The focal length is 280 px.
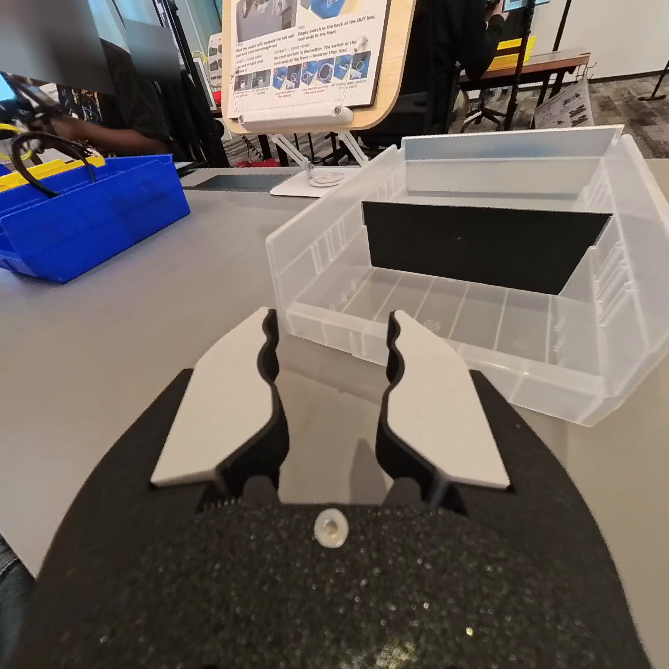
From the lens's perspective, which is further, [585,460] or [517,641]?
[585,460]

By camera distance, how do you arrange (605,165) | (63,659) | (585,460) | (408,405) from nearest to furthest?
(63,659)
(408,405)
(585,460)
(605,165)

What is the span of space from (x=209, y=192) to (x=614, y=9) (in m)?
6.20

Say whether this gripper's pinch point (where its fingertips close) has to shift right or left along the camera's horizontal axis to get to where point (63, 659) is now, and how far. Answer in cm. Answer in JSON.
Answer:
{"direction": "left", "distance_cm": 3.5}

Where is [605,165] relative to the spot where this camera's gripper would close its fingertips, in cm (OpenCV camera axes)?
(25.2, -14.7, 11.9)

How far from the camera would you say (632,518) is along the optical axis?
140mm

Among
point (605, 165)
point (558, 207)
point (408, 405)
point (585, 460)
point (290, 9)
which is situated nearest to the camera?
point (408, 405)

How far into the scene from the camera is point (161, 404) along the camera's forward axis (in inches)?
3.03

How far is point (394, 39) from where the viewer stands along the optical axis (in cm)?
36.3

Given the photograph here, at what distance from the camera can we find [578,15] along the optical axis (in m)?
3.73

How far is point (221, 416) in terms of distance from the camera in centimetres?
7.4

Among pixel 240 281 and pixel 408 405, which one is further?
pixel 240 281

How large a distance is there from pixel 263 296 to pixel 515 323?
255mm

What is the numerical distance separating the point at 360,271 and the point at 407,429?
0.26 m

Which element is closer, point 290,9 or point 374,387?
point 374,387

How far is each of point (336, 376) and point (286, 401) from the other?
0.04m

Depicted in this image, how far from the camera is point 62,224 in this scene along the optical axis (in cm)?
39.7

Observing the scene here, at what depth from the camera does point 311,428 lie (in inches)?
7.83

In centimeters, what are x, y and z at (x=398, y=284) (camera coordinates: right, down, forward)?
(6.9, -5.4, 30.3)

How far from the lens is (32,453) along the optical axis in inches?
8.50

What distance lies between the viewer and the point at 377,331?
0.18 m

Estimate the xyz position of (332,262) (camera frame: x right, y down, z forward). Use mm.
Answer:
(-2, -67, 258)

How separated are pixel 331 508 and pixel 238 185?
2.544 ft

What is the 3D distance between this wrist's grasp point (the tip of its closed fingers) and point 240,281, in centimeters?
25.3

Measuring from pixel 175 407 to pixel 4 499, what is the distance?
236mm

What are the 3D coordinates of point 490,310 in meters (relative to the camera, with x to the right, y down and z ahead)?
(0.141, -0.022, 0.254)

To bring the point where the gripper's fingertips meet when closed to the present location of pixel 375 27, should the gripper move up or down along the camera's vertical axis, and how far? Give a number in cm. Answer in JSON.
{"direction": "up", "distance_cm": 39.4}
